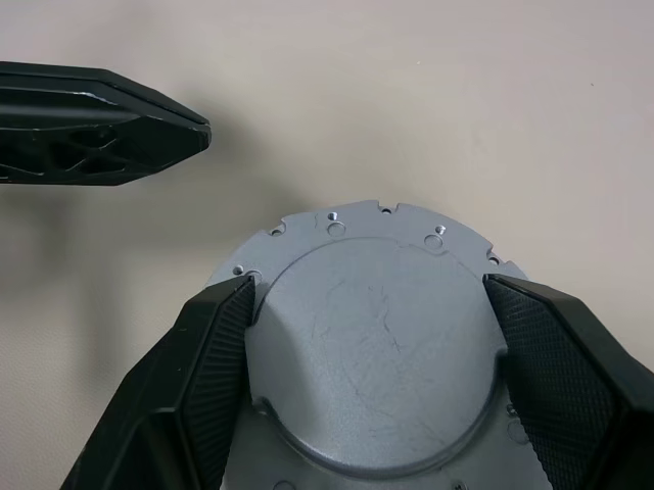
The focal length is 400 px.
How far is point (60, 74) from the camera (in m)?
0.103
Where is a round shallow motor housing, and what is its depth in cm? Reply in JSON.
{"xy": [375, 342], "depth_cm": 8.7}
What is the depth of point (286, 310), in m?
0.092
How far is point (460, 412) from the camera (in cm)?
7.9
